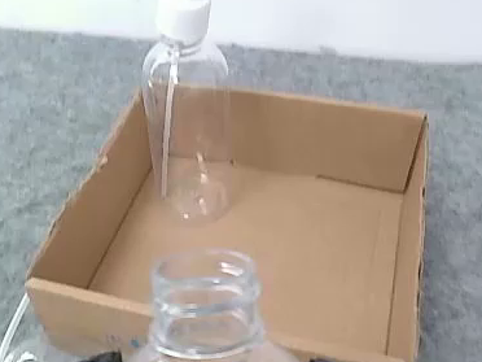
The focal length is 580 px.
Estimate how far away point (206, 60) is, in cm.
27.0
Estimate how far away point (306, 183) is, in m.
0.352
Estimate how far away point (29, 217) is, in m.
0.344
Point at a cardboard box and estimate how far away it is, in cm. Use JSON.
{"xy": [327, 212], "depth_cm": 33.7}
